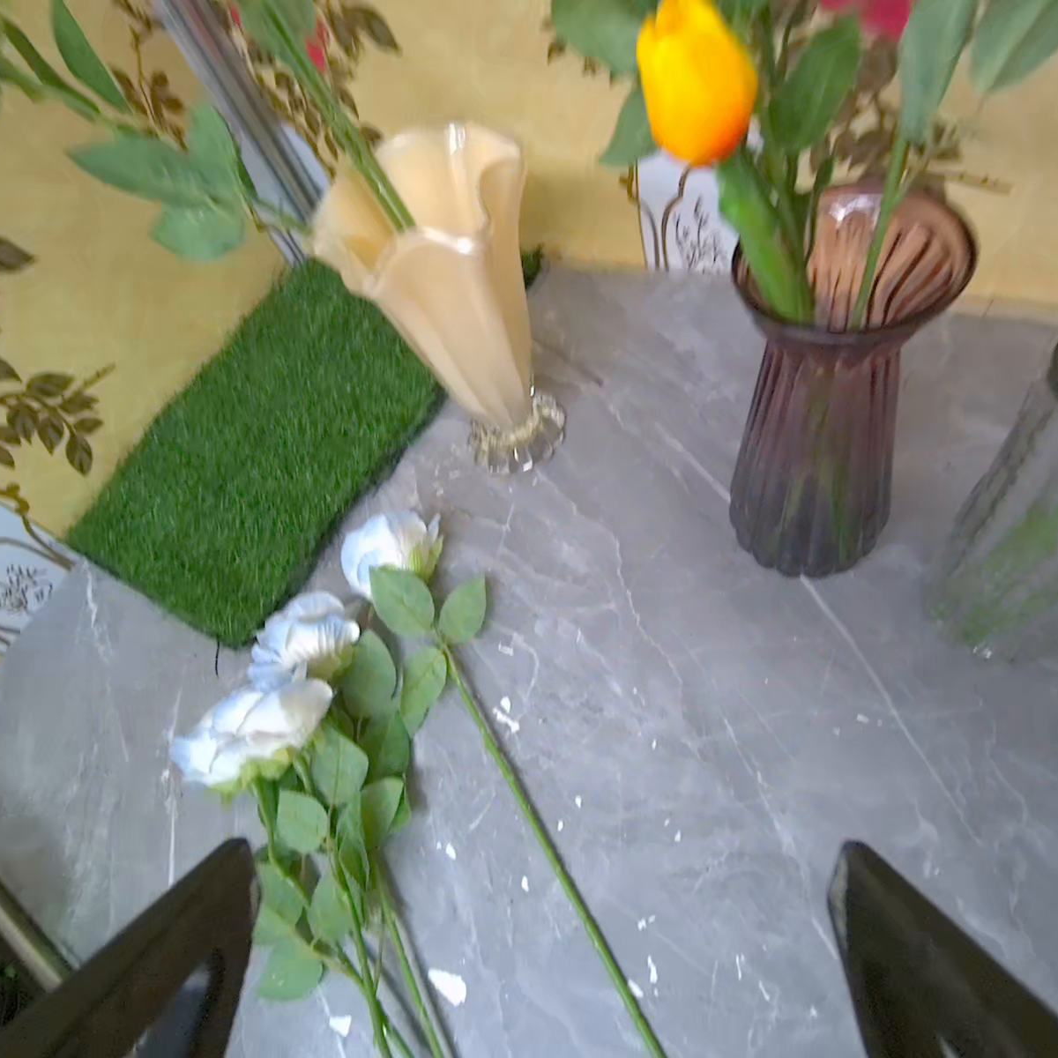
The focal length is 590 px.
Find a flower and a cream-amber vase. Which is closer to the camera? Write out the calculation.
Flower: at (693, 60), depth ≈ 17.4 cm
Cream-amber vase: at (440, 277), depth ≈ 34.6 cm
Comparison: 17.4 < 34.6
Answer: flower
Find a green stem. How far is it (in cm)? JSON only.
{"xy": [505, 765], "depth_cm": 39.9}
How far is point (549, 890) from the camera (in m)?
0.362
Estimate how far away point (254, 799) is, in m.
0.439
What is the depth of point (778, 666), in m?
0.393
